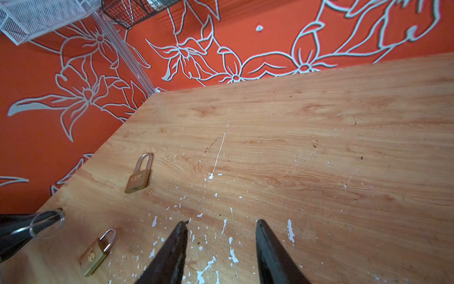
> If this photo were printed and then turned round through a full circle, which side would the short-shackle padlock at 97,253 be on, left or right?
left
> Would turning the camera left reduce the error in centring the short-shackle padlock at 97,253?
yes
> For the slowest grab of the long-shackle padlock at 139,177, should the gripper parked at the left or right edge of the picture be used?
right
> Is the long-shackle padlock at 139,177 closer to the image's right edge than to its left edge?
no
